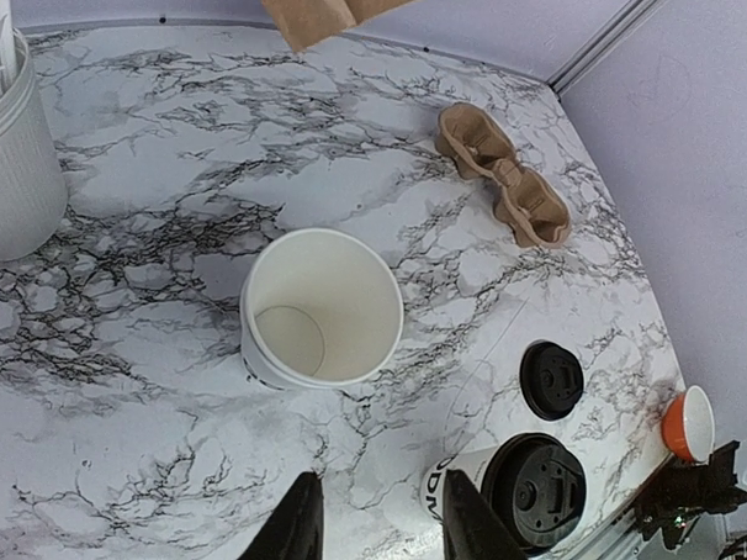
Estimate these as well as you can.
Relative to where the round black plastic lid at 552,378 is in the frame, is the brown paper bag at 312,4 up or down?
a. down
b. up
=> b
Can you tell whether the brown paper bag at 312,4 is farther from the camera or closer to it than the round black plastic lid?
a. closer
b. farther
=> a
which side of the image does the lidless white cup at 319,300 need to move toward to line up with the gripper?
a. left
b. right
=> b
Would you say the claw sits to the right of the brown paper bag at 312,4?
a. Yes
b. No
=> a
